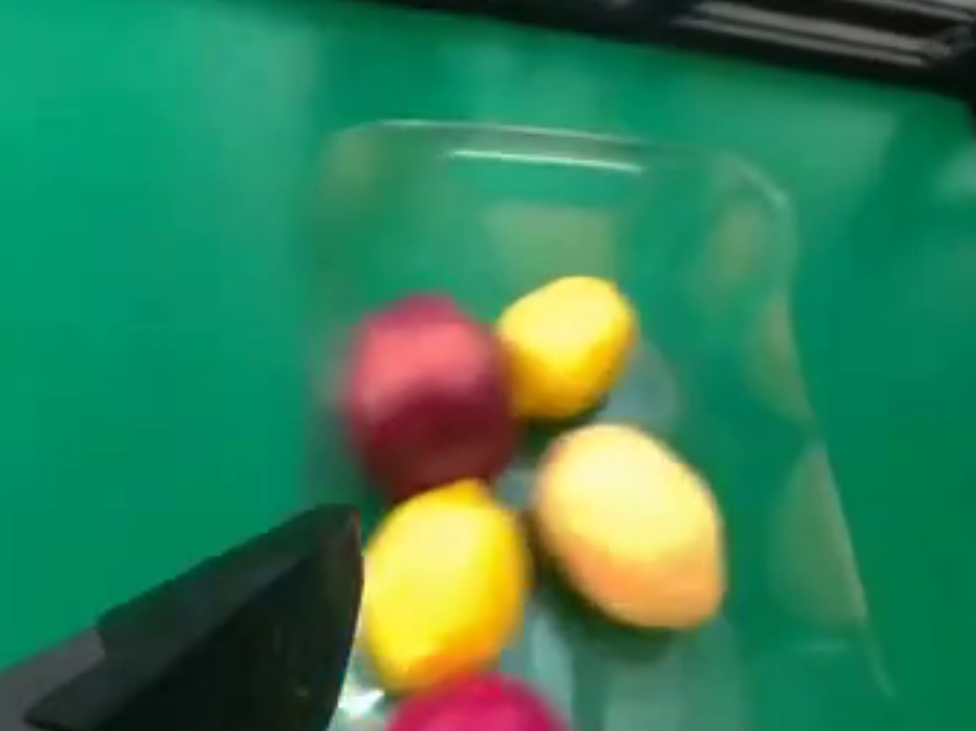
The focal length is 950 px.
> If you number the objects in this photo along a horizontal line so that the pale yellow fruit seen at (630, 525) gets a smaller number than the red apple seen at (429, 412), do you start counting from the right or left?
right
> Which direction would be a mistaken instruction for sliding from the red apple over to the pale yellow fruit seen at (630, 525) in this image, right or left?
left
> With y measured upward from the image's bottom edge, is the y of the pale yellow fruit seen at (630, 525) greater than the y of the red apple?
no
